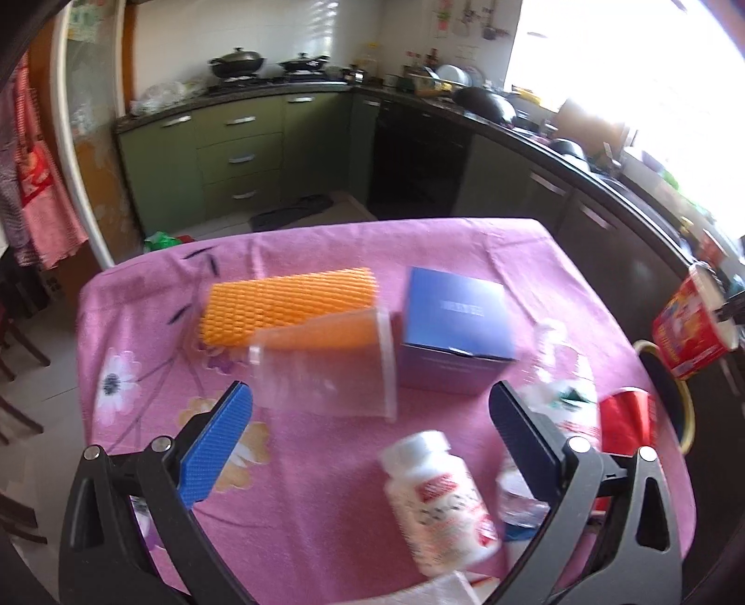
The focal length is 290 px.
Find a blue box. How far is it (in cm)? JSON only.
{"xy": [456, 343], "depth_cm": 17.8}
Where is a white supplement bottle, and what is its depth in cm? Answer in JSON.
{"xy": [446, 524], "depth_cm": 11.0}
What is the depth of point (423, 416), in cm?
19.8
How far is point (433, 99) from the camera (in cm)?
98.6
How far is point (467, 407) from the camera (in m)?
0.205
